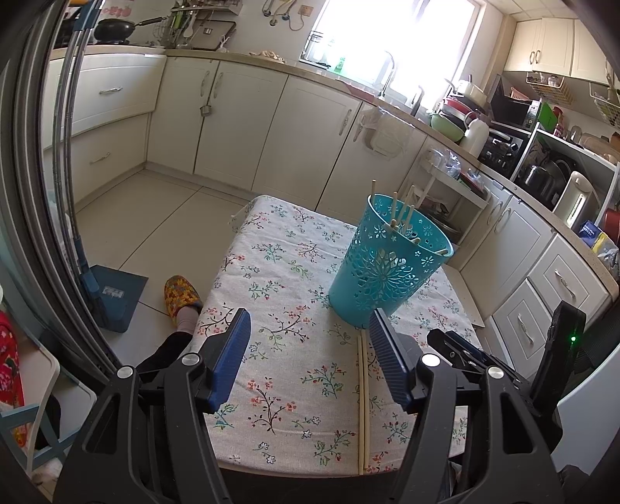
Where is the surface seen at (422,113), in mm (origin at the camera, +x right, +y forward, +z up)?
(811, 1341, 981)

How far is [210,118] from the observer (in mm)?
1021

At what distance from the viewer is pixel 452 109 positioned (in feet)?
3.525

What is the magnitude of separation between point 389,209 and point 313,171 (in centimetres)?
91.6

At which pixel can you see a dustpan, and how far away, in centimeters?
(116, 295), 58.3 centimeters

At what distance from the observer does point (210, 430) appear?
15.3cm

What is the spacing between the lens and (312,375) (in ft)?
0.796

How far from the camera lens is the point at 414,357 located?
0.080 m

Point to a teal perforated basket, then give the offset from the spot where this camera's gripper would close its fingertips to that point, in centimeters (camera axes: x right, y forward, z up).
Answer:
(388, 271), offset (9.1, 12.9, 1.2)

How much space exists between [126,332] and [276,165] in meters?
1.014

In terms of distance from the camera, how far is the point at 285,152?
44.35 inches

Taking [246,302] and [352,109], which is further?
[352,109]

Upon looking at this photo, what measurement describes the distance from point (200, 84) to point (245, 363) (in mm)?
1275

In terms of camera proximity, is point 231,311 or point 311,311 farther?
point 311,311

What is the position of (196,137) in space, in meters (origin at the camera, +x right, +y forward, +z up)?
(-0.606, 1.084, 0.617)

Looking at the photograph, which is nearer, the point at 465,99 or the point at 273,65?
the point at 273,65

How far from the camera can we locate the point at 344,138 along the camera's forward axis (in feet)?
3.481

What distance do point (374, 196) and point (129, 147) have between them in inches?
52.80

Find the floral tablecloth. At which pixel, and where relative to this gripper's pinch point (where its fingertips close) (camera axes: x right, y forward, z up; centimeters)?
(287,295), offset (-2.9, 19.8, -2.5)

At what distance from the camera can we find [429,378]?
6.6 centimetres
